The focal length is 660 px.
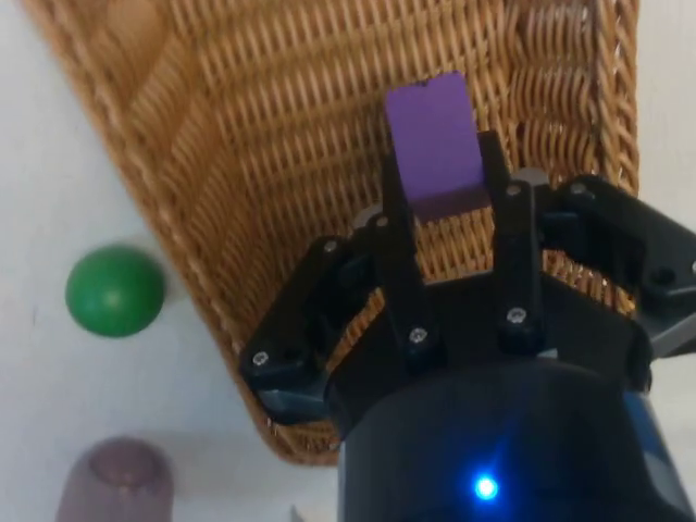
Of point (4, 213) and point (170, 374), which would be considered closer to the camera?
point (4, 213)

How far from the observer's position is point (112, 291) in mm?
305

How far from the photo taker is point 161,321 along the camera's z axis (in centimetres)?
36.4

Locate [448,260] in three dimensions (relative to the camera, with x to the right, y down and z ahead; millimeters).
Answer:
(51, -6, 344)

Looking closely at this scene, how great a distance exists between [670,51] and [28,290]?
333 mm

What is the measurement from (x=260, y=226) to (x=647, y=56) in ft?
0.638

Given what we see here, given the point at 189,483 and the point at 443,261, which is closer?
the point at 443,261

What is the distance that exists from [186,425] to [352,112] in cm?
23.1

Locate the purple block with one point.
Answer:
(435, 145)

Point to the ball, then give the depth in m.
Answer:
[114,291], 0.306 m

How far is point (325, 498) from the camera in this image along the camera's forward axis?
47.0 cm

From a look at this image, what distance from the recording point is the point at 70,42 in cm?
21.4

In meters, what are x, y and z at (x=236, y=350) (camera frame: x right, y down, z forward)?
(-0.050, 0.034, 0.291)

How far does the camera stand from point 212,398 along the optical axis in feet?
1.321

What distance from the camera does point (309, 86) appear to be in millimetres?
283

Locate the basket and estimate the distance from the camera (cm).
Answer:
[273,140], 29.6 cm

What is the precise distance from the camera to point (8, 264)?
1.095ft

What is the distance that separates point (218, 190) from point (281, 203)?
0.038m

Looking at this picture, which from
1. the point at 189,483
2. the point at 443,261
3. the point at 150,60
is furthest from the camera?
the point at 189,483

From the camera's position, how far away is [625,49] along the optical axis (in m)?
0.240
